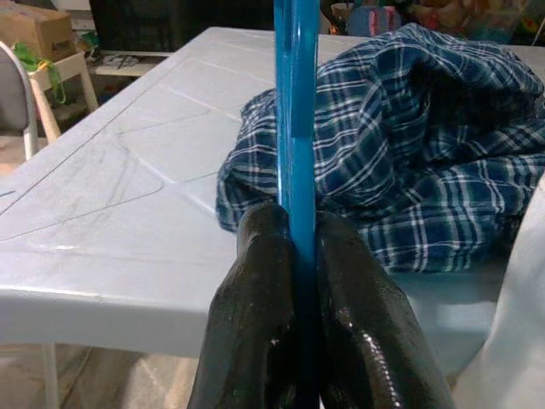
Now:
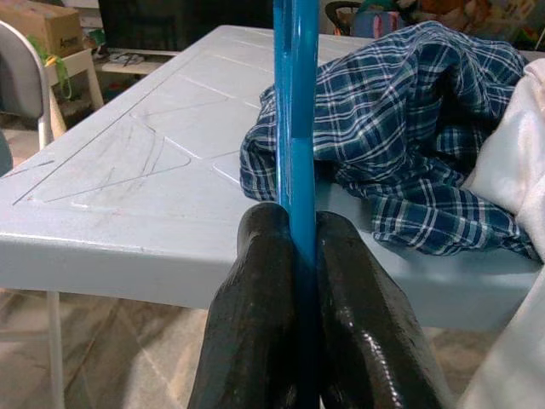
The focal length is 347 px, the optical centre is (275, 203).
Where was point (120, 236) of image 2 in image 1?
[77, 282]
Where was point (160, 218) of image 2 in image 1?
[123, 258]
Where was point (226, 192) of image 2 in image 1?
[199, 224]
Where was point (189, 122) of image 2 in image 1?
[166, 139]
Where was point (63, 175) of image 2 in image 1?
[23, 208]
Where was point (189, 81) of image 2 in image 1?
[171, 91]
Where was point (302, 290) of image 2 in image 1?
on the gripper
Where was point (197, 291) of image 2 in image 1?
[165, 337]
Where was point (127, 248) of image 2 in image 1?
[85, 295]
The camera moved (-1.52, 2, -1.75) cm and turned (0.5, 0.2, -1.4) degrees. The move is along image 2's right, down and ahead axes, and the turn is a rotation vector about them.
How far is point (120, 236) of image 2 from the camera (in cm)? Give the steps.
In image 1: (77, 282)
Lens distortion: small
Corrected for the turn = (77, 282) rotated by (-0.5, -0.2, 1.4) degrees = (73, 280)
Parallax in x = 73 − 120 = -47 px
Pixels from centre = 73 − 275 = -202 px
Depth = (focal length × move right − pixels from centre × move ahead) ÷ parallax = (347 × (-1.52) − (-202) × (-1.75)) ÷ (-47) = (-527.44 − 353.5) ÷ (-47) = -880.94 ÷ (-47) = 18.7 cm
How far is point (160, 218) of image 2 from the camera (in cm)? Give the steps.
In image 1: (123, 258)
Lens distortion: small
Corrected for the turn = (123, 258) rotated by (-0.5, -0.2, 1.4) degrees = (120, 257)
Parallax in x = 120 − 160 = -40 px
Pixels from centre = 120 − 275 = -155 px
Depth = (focal length × move right − pixels from centre × move ahead) ÷ parallax = (347 × (-1.52) − (-155) × (-1.75)) ÷ (-40) = (-527.44 − 271.25) ÷ (-40) = -798.69 ÷ (-40) = 20.0 cm
